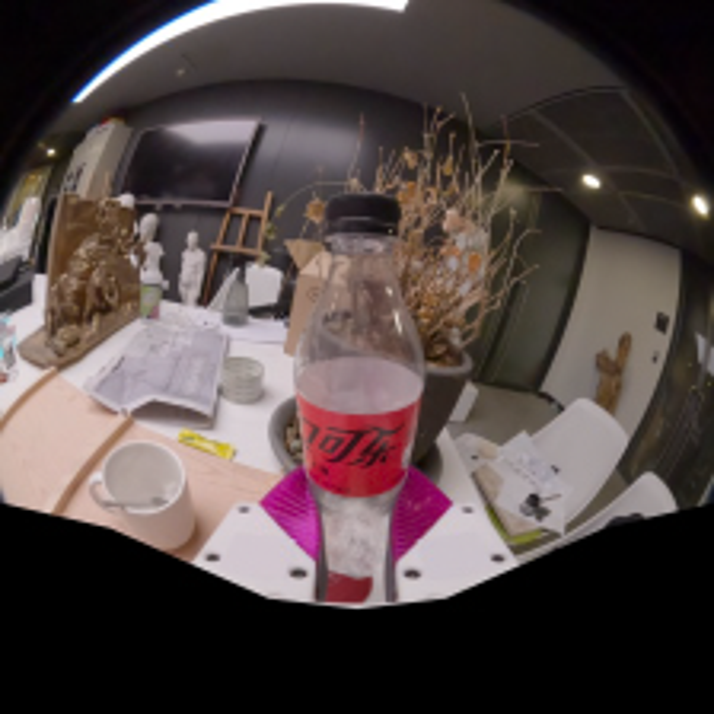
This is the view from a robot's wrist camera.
is the surface at 304,278 behind the small cup @ 243,380 depth-wise
Yes or no?
yes

What's farther from the viewpoint: the surface at 138,451 or the surface at 132,307?
surface at 132,307

Under 17 inches from the camera, the surface at 262,355? Yes or no?
no

How far is the small cup @ 243,380 to the surface at 304,278? Use inches. Leave out the unit.
11.8

Work out how far the surface at 224,208 is from the camera's viewpoint. Use inches. Leave out the unit.
76.5

Distance of the surface at 521,364 from the lens? Use inches. Leave out the unit.
121.1

dist the surface at 470,269 to the surface at 521,364? Use inches. Leave out the unit.
133.3

